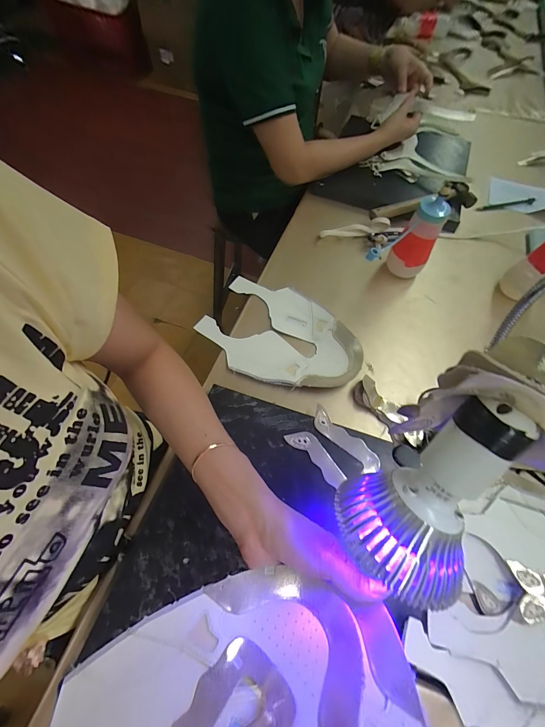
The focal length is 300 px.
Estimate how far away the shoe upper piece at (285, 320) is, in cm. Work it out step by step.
Edge pixels: (202, 317), (358, 373)
True span across the view ≈ 26.3 cm
Apparent span = √((358 − 202)² + (373 − 317)²) = 166 px
Distance from the camera = focal length × true span ÷ apparent span = 300 × 26.3 ÷ 166 = 47.5 cm
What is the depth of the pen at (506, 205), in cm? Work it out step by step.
Edge pixels: (476, 209), (535, 200)
True span across the view ≈ 12.8 cm
Apparent span = √((535 − 476)² + (209 − 200)²) = 60 px
Distance from the camera = focal length × true span ÷ apparent span = 300 × 12.8 ÷ 60 = 64.0 cm
